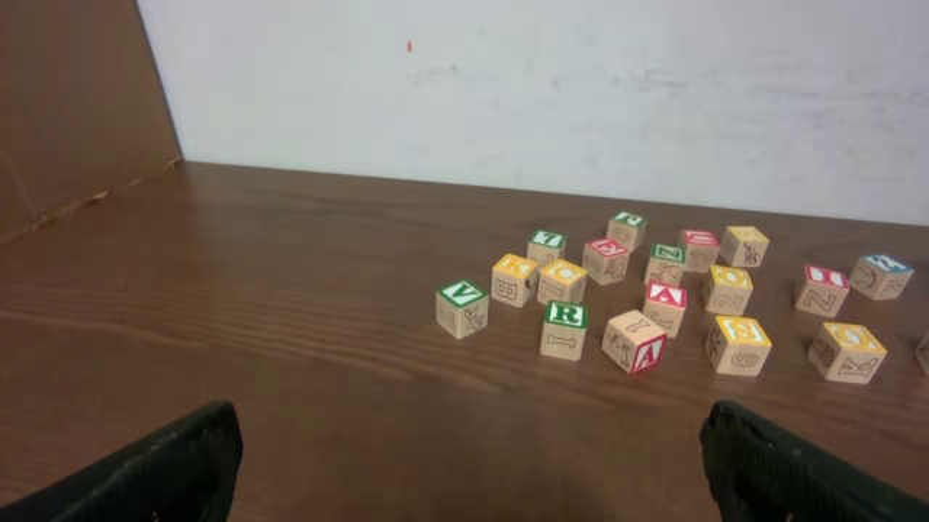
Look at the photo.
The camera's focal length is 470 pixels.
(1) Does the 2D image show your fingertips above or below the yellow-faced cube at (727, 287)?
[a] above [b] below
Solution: b
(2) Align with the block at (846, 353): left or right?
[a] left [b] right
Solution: b
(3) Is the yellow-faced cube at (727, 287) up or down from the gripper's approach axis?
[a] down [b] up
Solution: a
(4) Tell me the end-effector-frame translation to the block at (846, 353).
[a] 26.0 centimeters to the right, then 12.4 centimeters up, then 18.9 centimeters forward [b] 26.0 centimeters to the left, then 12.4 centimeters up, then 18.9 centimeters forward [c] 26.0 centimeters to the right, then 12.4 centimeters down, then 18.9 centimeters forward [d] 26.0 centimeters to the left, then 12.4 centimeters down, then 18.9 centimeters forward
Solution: c
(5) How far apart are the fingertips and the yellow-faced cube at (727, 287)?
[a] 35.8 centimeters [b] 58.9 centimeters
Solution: a
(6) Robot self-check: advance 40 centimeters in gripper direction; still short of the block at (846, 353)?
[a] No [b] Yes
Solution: a
